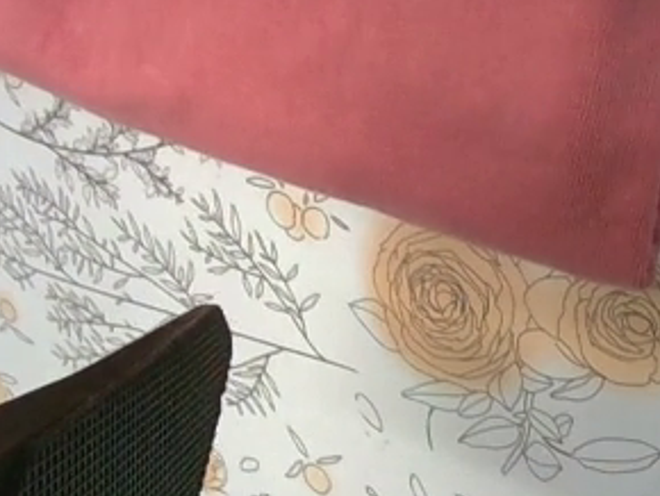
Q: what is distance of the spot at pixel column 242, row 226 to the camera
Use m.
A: 0.231 m
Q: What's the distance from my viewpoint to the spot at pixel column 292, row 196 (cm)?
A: 21.7 cm
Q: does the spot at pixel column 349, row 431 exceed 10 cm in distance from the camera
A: yes
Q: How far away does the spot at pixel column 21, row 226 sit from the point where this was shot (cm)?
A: 29.6 cm
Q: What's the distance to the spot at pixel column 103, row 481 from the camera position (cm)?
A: 10.7 cm
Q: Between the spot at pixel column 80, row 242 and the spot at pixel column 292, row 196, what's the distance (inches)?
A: 3.5 in
